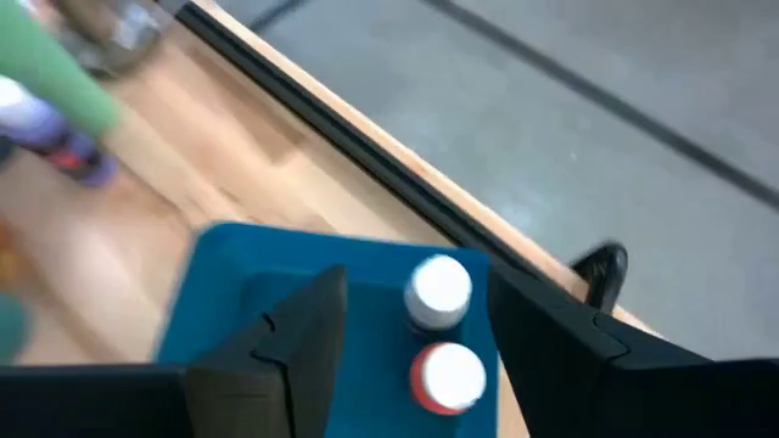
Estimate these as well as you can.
**From the camera's view, to sweep the purple bottle seen at (33,123) away from the gripper, do you sweep to the right?**
No.

**Gripper yanks the purple bottle seen at (33,123) sideways, camera view: which way does it go, right or left?**
Right.

